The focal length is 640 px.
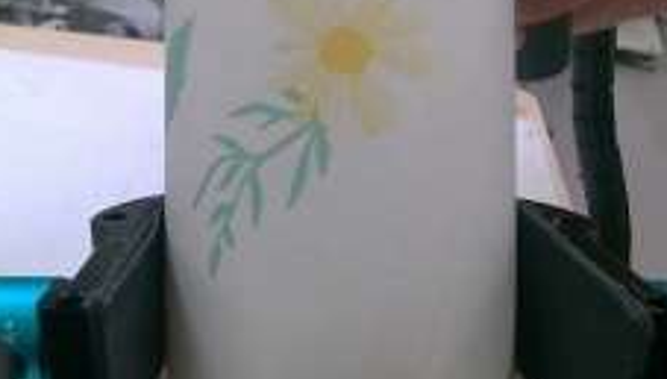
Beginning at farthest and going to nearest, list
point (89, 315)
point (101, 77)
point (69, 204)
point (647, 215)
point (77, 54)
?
point (647, 215) > point (77, 54) > point (101, 77) > point (69, 204) > point (89, 315)

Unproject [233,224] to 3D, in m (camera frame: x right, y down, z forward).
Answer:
(-0.014, 0.005, 0.085)

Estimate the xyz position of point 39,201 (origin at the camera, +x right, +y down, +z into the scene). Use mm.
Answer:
(-155, 6, 324)

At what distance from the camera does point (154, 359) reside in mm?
90

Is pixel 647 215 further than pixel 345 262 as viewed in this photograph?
Yes

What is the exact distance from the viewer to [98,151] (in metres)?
0.38

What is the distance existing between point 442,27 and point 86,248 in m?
0.25

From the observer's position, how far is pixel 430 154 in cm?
8.5

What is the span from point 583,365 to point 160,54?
500 millimetres

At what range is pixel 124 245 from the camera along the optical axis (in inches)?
3.40

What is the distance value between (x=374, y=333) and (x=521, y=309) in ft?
0.10

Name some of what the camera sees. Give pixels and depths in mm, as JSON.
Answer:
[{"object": "cup", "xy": [339, 180], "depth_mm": 83}]

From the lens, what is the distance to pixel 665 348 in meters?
0.07

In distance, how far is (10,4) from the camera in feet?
8.51

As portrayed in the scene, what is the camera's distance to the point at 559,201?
0.38 m

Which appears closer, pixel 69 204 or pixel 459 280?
pixel 459 280

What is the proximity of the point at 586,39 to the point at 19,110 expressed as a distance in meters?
0.35

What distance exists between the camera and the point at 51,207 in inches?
12.61
